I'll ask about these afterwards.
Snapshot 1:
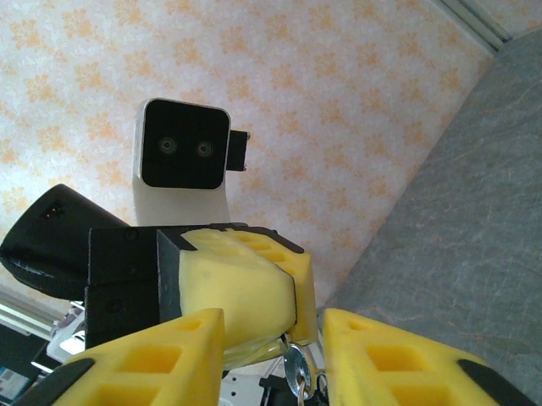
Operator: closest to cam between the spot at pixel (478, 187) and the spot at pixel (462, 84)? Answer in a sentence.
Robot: That would be the spot at pixel (478, 187).
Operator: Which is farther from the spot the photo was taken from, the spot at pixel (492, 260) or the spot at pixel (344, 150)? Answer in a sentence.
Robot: The spot at pixel (344, 150) is more distant.
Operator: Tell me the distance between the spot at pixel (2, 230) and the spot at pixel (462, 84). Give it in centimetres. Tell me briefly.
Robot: About 101.7 centimetres apart.
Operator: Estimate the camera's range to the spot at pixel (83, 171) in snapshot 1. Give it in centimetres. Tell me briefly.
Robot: 65.5 centimetres, roughly.
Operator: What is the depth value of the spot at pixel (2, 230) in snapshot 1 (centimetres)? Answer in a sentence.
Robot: The spot at pixel (2, 230) in snapshot 1 sits about 65.2 centimetres away.
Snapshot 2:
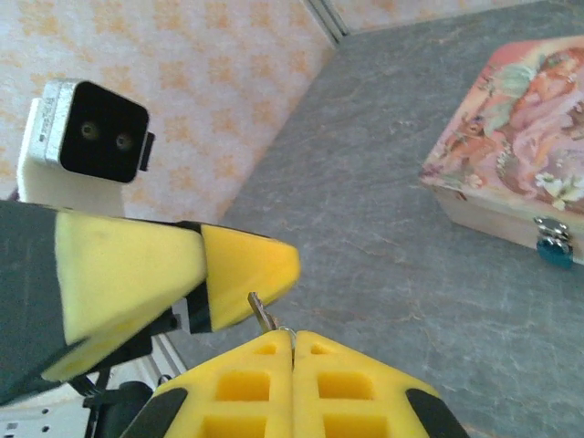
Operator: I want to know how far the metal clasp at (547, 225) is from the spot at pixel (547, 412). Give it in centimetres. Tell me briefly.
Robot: Roughly 14.4 centimetres in a straight line.
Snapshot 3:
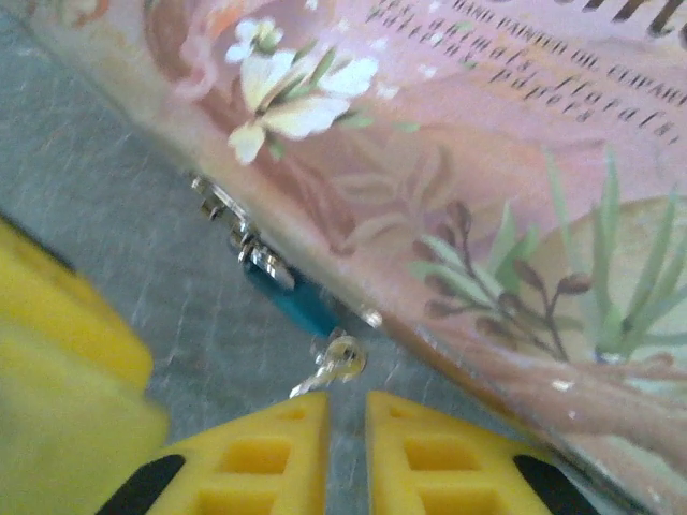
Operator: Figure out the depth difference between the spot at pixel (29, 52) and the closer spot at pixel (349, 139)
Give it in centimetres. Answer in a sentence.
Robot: The spot at pixel (29, 52) is farther by 15.6 centimetres.
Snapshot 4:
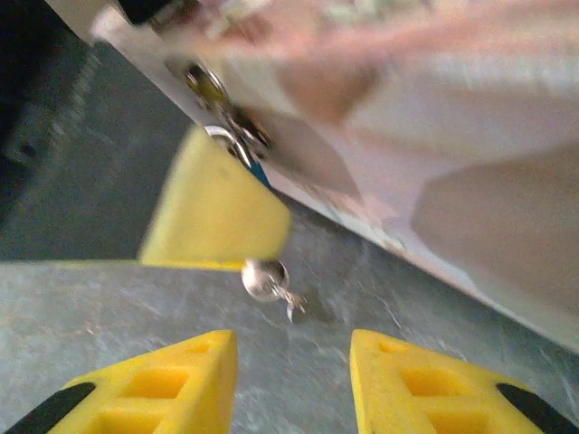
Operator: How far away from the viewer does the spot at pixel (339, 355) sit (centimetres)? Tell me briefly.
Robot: Somewhere near 14.5 centimetres.
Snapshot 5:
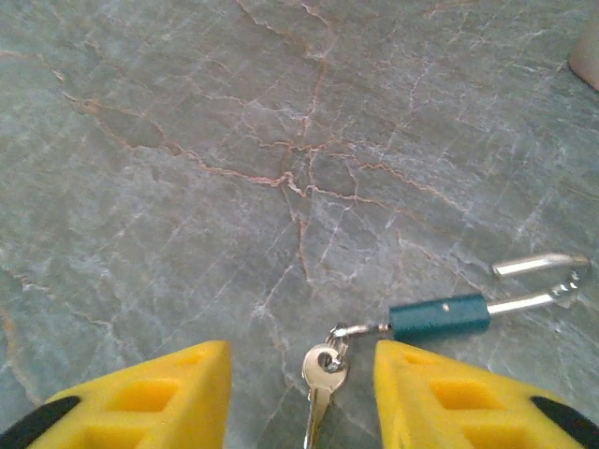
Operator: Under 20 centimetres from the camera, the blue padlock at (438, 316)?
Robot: Yep
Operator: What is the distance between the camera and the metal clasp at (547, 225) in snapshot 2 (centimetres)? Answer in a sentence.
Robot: The camera is 26.8 centimetres from the metal clasp at (547, 225) in snapshot 2.
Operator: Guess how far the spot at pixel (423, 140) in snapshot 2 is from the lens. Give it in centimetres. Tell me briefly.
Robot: 48.4 centimetres or so.
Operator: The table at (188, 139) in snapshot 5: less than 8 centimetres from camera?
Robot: Nope
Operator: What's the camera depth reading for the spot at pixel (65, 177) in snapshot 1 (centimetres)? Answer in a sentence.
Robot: The camera is 65.2 centimetres from the spot at pixel (65, 177) in snapshot 1.
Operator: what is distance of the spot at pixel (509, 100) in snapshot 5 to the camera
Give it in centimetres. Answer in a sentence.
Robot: Its depth is about 14.1 centimetres.
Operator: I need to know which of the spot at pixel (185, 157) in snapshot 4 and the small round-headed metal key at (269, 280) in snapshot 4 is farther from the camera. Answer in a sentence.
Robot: The farther one is the small round-headed metal key at (269, 280) in snapshot 4.
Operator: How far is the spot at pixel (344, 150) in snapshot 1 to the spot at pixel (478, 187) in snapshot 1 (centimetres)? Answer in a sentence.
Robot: That's roughly 28.0 centimetres.
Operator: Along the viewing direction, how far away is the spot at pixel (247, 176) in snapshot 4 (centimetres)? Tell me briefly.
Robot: Roughly 9.2 centimetres.
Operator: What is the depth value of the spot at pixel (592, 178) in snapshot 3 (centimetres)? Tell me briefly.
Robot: Estimated at 6.6 centimetres.
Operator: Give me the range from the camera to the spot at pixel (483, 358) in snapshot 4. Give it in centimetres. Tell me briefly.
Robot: Roughly 11.9 centimetres.
